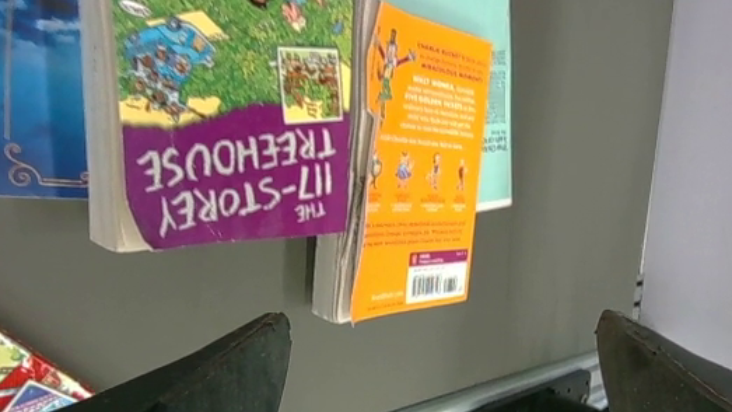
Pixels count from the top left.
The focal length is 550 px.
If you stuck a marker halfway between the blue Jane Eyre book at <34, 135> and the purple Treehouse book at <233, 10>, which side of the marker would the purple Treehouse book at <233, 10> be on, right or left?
right

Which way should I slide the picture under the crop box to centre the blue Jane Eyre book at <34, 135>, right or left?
right

